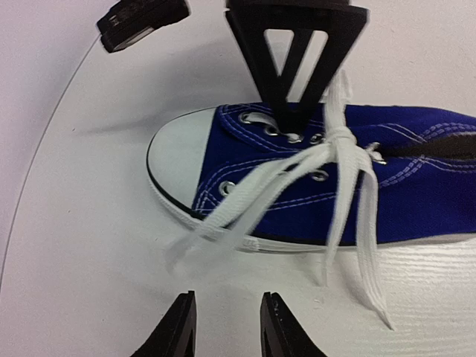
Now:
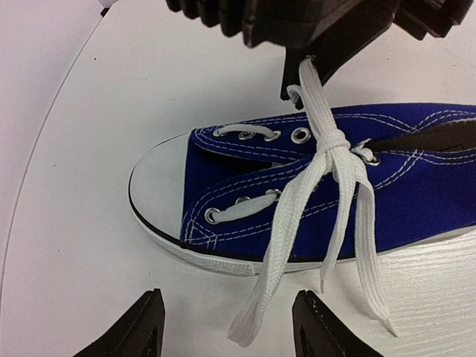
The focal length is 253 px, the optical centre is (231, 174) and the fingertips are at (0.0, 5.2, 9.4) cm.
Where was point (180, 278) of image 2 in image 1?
[187, 247]
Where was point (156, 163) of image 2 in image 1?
[178, 133]
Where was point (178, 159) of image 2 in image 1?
[201, 132]
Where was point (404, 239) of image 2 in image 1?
[404, 235]
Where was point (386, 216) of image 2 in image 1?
[388, 211]
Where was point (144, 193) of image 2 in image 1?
[162, 161]
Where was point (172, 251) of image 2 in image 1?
[182, 219]
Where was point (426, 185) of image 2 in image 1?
[430, 188]
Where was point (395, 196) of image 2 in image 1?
[398, 194]
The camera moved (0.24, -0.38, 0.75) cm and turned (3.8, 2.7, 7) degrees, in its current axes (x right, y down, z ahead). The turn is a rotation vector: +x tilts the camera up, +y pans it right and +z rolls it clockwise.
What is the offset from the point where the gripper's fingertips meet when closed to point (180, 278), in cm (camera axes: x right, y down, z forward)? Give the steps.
Match in image 1: (187, 247)
Lens distortion: small
Without the rotation = (187, 247) rotated by (-3.8, -2.7, -7) degrees = (184, 272)
Parallax in y = 272 - 278 = -6 px, too small to triangulate
Depth ~ 16.4 cm
Right of the camera ~ -3.6 cm
Down from the camera ~ 7.3 cm
From the fingertips = (right, down, depth) - fingertips = (-3.6, 7.3, 16.4) - (0.0, 5.2, 9.4) = (-3.6, 2.1, 7.0) cm
Is that point where the fingertips would close? no
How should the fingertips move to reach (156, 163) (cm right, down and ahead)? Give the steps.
Match in image 1: (178, 133)
Lens distortion: small
Without the rotation = (178, 133) rotated by (-3.8, -2.7, -7) degrees = (162, 157)
Parallax in x = 162 - 156 = 6 px, too small to triangulate
Depth ~ 15.3 cm
Right of the camera ~ -4.7 cm
Down from the camera ~ -0.7 cm
From the fingertips = (right, down, depth) - fingertips = (-4.7, -0.7, 15.3) - (0.0, 5.2, 9.4) = (-4.7, -5.9, 5.9) cm
Is that point where the fingertips would close? no
